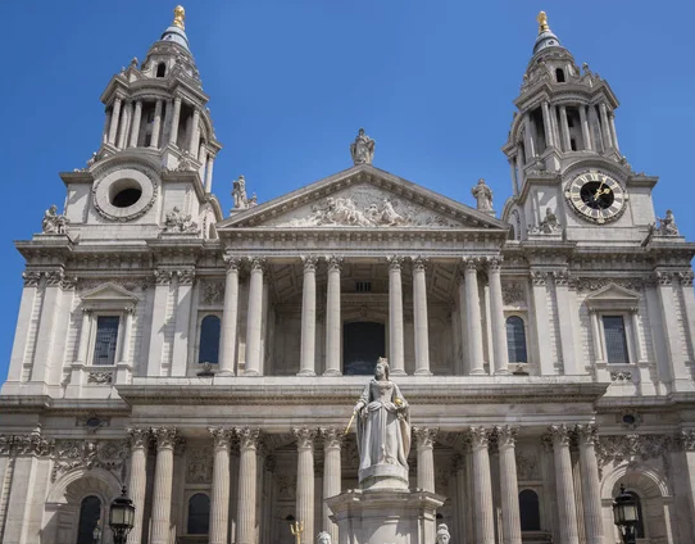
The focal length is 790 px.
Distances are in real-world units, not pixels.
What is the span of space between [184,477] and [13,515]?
25.5 feet

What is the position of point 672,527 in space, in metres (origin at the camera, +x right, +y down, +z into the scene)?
(14.84, 11.68, 35.76)

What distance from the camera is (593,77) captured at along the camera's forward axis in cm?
4953

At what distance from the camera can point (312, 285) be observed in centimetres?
3778

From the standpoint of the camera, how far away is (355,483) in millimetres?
38129

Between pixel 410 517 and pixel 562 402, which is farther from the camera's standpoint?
pixel 562 402

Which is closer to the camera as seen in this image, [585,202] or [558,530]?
[558,530]

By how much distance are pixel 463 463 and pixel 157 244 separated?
18.5m

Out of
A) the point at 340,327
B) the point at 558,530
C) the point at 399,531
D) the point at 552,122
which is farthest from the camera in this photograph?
the point at 552,122

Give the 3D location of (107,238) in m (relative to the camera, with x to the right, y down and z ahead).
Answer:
(-13.01, -1.84, 42.89)

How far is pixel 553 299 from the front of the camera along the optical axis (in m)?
39.4

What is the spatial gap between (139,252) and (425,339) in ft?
50.5

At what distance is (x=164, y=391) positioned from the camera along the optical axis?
3392 centimetres

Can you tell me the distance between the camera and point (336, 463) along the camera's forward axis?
108ft

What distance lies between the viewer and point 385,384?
1770 centimetres

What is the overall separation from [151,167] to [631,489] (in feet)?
99.2

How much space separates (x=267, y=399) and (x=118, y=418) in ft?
27.3

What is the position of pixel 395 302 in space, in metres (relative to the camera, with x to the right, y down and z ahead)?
(2.28, 1.43, 37.25)

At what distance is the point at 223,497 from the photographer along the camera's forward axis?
3249 cm

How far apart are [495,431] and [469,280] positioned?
7.69 meters

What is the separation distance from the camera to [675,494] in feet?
119

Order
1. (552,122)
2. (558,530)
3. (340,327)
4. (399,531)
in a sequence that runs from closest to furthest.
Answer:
(399,531) < (558,530) < (340,327) < (552,122)

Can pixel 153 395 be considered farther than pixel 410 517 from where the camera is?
Yes
